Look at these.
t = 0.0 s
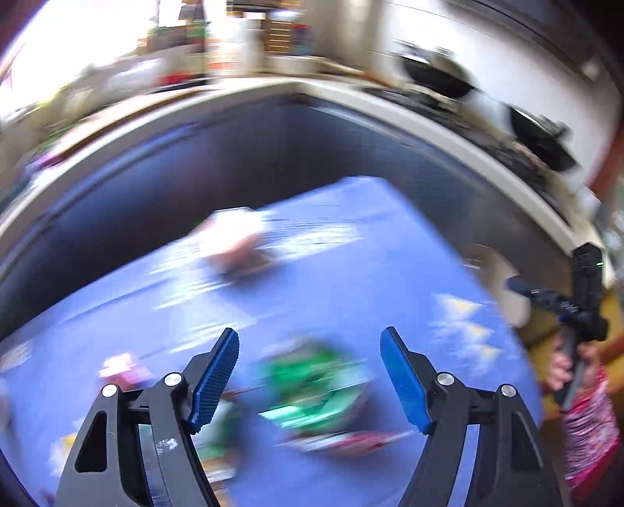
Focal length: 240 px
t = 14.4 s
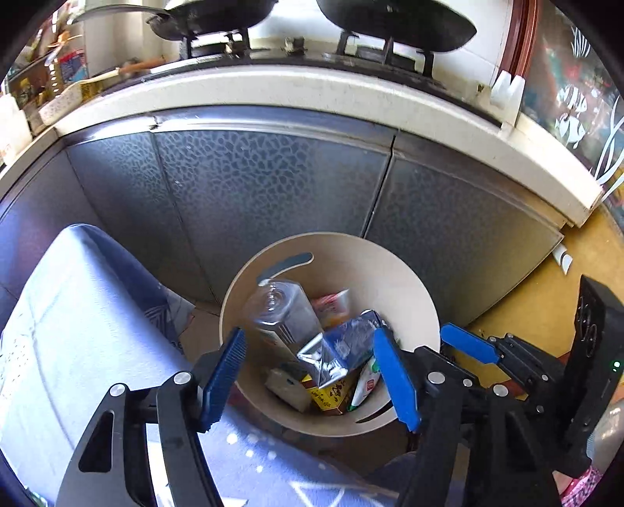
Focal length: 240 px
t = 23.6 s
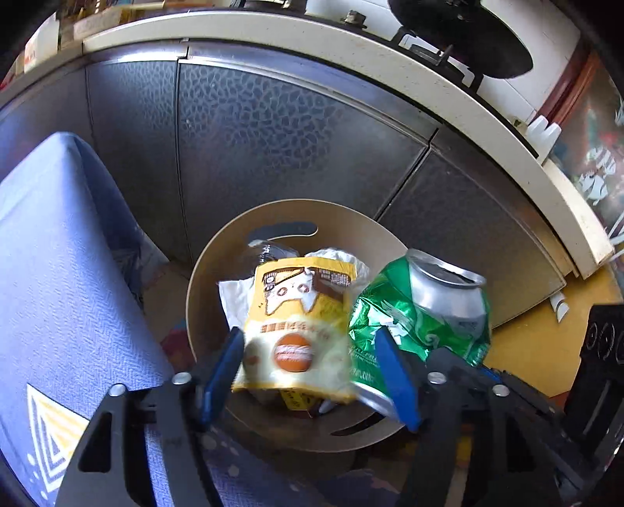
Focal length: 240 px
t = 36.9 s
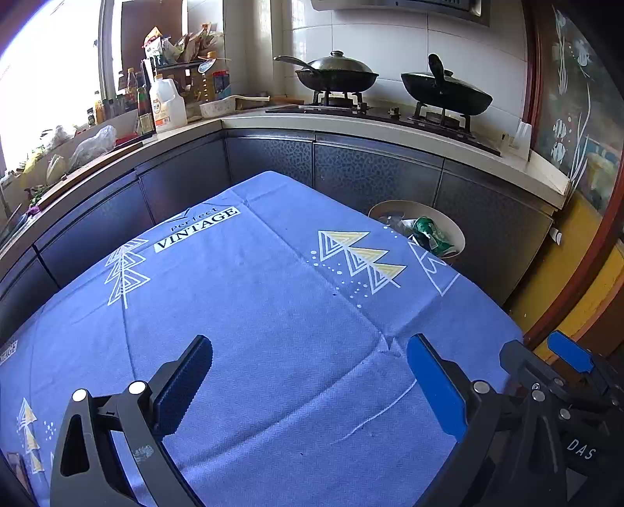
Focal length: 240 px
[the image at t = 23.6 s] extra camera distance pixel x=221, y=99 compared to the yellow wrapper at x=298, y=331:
137 mm
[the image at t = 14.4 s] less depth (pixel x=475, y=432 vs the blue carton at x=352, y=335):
Pixel x=475, y=432
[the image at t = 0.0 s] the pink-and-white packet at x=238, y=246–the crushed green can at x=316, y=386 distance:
184 mm
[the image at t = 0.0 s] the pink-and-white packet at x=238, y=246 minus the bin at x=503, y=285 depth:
-163 mm
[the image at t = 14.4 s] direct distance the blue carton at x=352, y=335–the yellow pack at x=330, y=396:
73 mm
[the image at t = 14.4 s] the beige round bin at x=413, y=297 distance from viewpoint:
248 mm
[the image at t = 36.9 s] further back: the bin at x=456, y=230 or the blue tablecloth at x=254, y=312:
The bin
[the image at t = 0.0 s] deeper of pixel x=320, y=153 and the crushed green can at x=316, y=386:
Pixel x=320, y=153
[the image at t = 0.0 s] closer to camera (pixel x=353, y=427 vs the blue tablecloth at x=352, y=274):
Pixel x=353, y=427
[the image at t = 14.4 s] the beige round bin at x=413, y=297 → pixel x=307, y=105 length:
245 mm
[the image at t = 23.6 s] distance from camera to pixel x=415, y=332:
122 mm
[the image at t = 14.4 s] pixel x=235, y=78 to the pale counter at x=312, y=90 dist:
92 mm
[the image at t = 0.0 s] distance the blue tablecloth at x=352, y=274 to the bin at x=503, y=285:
447 mm
